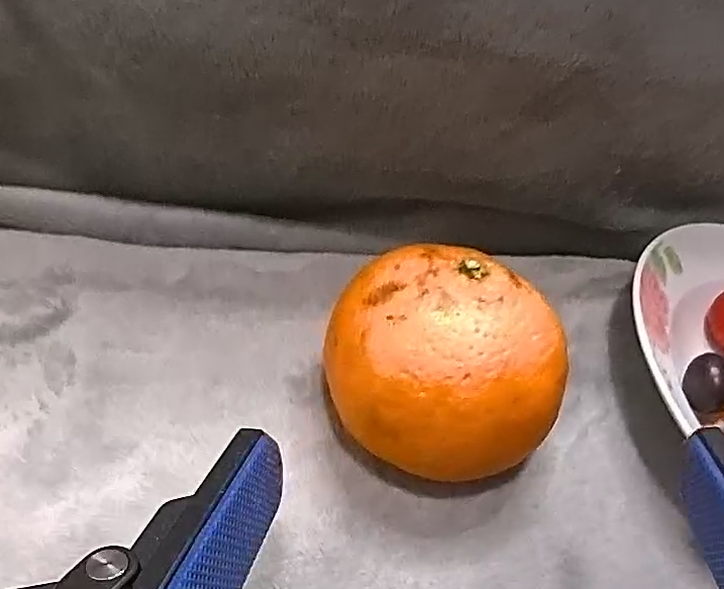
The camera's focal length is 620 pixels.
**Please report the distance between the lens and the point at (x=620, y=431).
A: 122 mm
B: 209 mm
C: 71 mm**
B

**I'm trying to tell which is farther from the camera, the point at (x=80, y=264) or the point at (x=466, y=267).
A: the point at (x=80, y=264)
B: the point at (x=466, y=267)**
A

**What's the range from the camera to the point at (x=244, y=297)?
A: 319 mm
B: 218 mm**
B

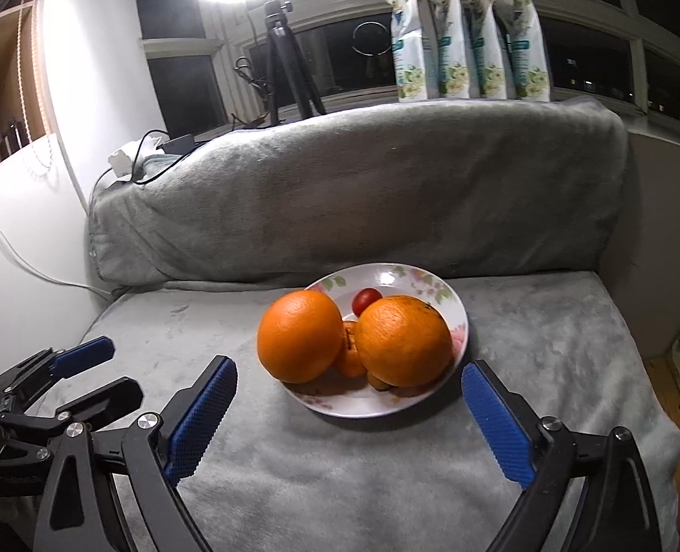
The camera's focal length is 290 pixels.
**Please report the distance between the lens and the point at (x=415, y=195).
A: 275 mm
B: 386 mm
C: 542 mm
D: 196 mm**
A

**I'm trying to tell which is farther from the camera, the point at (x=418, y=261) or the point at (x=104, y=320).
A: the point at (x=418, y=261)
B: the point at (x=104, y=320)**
B

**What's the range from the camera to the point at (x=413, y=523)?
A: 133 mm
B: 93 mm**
A

